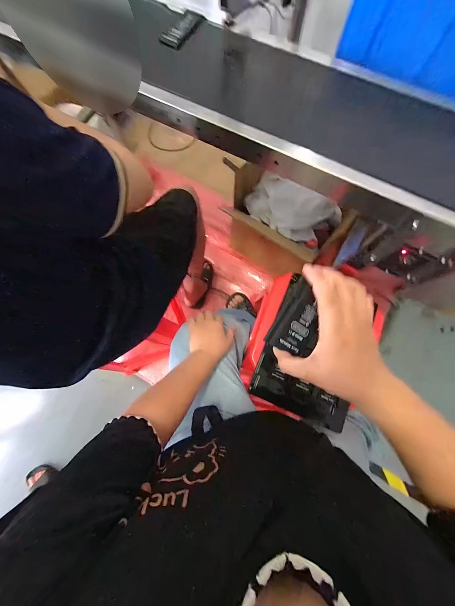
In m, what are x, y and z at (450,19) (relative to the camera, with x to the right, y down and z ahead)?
(0.413, -0.525, 0.410)

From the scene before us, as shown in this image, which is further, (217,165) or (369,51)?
(217,165)

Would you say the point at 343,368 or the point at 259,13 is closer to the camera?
the point at 343,368

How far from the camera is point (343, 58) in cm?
51.8

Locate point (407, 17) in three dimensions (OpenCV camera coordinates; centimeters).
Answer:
(35.3, -55.9, 43.5)

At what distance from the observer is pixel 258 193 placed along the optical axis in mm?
888

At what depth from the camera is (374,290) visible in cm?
102.4

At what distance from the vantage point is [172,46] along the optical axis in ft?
1.45

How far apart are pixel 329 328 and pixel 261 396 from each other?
370mm

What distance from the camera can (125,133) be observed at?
3.789 feet

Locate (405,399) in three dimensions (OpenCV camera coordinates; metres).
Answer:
(0.178, 0.096, 0.222)

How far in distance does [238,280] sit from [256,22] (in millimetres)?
813

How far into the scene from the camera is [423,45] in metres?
0.45

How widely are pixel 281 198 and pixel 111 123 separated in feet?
3.10

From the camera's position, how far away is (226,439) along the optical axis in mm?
406

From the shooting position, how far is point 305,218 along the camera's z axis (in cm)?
79.6

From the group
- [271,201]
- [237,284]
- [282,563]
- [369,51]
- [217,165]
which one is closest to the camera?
[282,563]

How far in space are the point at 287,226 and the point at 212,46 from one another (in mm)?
509

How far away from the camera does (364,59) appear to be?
50.3 cm

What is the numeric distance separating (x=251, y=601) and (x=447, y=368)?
1.49 m

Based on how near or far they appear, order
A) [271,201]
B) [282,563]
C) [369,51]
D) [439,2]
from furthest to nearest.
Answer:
1. [271,201]
2. [369,51]
3. [439,2]
4. [282,563]

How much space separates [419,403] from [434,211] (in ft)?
0.98
